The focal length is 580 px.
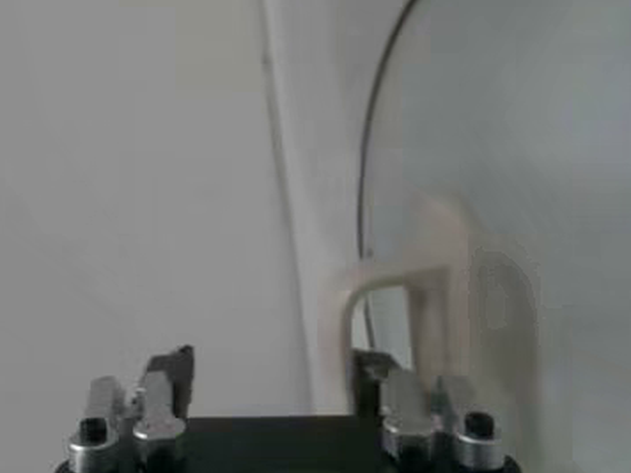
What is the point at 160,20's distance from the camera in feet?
1.608

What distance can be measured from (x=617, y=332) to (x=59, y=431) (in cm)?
49.0

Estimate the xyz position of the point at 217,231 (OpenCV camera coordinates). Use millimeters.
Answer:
(-91, -5, 525)

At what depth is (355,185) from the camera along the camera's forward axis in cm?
35.4

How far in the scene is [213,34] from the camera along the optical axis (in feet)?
1.654

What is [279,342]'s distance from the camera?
55.3cm

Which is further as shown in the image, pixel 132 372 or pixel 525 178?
pixel 132 372

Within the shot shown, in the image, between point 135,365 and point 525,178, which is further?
point 135,365

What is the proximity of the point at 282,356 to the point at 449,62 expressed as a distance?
1.251 ft

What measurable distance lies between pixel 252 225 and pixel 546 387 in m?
0.361

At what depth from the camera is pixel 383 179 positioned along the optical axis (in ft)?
1.012

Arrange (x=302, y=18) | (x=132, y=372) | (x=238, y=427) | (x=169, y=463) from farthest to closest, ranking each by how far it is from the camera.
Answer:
(x=132, y=372)
(x=302, y=18)
(x=238, y=427)
(x=169, y=463)

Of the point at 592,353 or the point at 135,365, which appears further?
the point at 135,365

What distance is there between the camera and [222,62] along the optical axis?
0.509 meters

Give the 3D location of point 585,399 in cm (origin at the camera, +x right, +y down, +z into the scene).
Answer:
(8.0, 4.9, 18.7)

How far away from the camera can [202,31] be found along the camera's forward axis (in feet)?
1.644

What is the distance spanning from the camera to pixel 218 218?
0.524 m

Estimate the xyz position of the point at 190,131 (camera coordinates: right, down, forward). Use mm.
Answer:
(-112, -93, 509)

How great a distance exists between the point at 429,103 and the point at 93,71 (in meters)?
0.344

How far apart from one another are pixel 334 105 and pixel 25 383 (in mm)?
370

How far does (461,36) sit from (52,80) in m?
0.382

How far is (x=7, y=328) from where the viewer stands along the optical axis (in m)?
0.487

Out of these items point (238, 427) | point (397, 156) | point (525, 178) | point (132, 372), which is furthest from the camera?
point (132, 372)
